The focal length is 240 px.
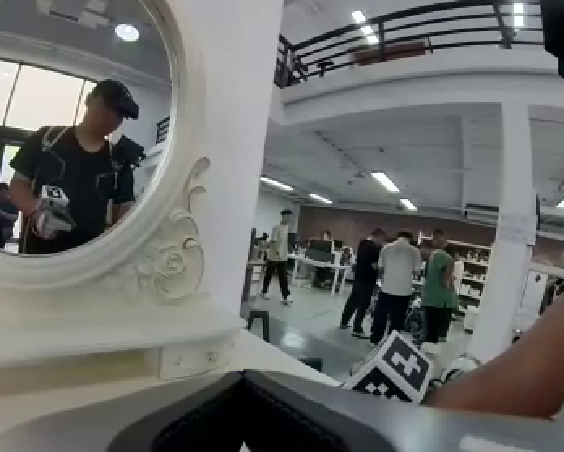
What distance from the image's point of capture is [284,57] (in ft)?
10.249

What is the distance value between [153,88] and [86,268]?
14.62 inches

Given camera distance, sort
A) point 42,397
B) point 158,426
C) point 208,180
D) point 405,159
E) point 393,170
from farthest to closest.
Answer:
point 393,170 → point 405,159 → point 208,180 → point 42,397 → point 158,426

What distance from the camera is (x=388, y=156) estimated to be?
3.875m

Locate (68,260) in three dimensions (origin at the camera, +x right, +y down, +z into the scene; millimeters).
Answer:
(-335, 47, 298)

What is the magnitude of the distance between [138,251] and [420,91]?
258.9 cm

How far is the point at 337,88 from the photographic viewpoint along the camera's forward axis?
2.526 metres

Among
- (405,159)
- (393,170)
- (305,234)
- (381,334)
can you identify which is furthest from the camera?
(305,234)

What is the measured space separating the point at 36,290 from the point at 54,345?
0.109 meters

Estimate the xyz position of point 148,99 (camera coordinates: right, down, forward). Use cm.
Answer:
(-25.4, -25.8, 41.8)

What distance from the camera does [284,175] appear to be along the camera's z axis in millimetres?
4929

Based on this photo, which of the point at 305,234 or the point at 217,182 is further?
the point at 305,234

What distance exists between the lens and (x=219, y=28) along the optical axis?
0.500m

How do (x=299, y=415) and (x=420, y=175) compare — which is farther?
(x=420, y=175)

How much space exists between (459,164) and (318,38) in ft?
8.803

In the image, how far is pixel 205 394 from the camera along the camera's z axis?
7.4cm

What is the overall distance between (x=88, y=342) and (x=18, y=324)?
136 millimetres

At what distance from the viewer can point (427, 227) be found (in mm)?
5393

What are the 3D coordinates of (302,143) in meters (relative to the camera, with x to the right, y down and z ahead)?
(0.327, -1.274, 3.756)

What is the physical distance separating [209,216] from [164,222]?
4.59 inches

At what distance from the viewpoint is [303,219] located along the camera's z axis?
5.255 m

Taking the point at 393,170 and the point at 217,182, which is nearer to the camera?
the point at 217,182

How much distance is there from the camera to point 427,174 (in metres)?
4.126
